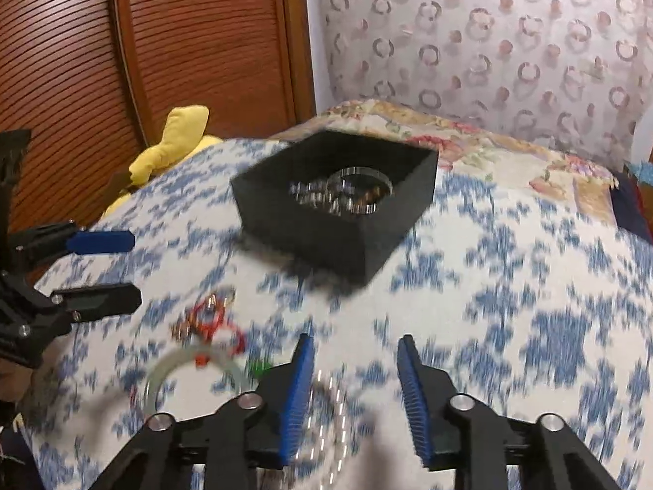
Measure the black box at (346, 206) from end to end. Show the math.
Real size ≈ 15.1 cm
Edge pixels: (231, 182), (416, 221)
Size in the image = sqrt((416 - 231)^2 + (221 - 182)^2) = 189 px
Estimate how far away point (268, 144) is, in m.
0.421
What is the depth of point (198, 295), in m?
0.213
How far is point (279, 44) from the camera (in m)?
1.000
